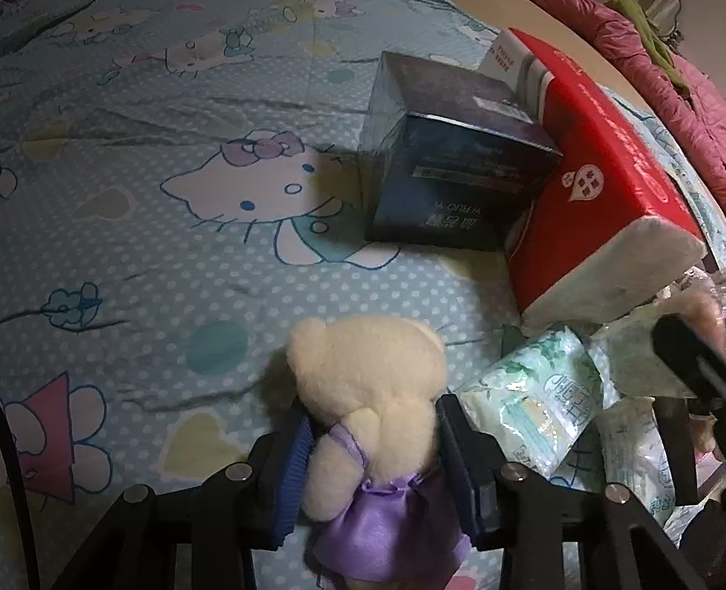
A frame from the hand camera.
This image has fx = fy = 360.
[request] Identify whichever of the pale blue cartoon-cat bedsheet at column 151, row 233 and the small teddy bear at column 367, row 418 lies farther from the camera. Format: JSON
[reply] {"estimate": "pale blue cartoon-cat bedsheet"}
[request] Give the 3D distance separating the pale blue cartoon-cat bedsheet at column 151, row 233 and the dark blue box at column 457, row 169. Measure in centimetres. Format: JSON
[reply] {"estimate_cm": 13.0}
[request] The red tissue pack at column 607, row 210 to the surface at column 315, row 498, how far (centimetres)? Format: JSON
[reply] {"estimate_cm": 14.3}
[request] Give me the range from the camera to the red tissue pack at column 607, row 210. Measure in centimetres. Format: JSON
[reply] {"estimate_cm": 11.0}
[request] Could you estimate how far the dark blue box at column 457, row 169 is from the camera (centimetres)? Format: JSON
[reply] {"estimate_cm": 13.6}
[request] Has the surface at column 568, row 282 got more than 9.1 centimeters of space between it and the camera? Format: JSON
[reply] {"estimate": true}
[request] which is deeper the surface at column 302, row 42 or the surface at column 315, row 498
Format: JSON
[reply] {"estimate": "surface at column 302, row 42"}
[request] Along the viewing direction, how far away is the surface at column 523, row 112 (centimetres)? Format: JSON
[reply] {"estimate_cm": 14.4}
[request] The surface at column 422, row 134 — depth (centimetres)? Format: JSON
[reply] {"estimate_cm": 12.2}
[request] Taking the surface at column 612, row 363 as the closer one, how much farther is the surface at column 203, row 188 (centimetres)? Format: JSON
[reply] {"estimate_cm": 2.2}
